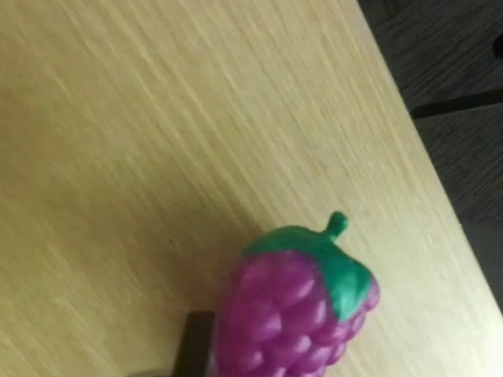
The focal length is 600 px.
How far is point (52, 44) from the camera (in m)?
0.180
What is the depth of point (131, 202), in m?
0.198
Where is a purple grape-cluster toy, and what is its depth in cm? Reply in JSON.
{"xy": [302, 297], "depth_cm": 18.5}
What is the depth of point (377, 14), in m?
1.147
